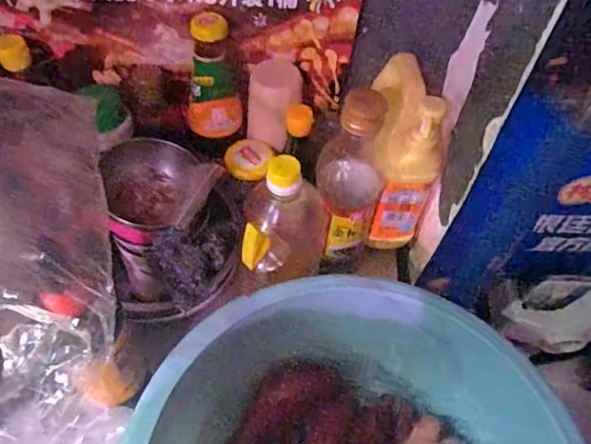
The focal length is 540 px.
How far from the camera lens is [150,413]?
43.6 centimetres

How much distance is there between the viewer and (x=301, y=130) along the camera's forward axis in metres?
0.589

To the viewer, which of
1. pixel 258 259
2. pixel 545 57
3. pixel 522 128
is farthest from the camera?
pixel 258 259

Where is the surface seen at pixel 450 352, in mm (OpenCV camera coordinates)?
(155, 130, 542)

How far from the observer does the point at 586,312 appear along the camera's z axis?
0.626 m

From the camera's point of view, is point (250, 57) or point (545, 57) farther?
point (250, 57)

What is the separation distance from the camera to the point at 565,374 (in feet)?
2.590

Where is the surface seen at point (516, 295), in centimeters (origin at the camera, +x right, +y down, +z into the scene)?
(26.9, 9.0, 66.3)

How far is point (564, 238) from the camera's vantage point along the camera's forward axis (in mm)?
614

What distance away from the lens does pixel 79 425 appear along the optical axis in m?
0.511

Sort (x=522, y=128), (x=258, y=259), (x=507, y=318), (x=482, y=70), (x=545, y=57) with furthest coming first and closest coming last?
(x=507, y=318) → (x=258, y=259) → (x=482, y=70) → (x=522, y=128) → (x=545, y=57)

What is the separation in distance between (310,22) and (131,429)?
439mm

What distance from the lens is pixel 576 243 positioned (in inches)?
24.53

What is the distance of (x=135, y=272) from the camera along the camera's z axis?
620mm

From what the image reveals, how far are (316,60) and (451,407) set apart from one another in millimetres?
410

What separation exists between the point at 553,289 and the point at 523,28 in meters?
0.333

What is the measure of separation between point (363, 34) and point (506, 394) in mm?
400

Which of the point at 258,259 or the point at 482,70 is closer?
the point at 482,70

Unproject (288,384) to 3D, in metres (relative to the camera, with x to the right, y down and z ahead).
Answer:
(-0.007, 0.166, 0.550)

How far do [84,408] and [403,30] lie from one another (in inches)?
20.34

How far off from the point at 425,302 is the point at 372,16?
310mm

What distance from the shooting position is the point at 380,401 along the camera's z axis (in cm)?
57.3

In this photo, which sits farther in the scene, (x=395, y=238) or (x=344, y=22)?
(x=395, y=238)
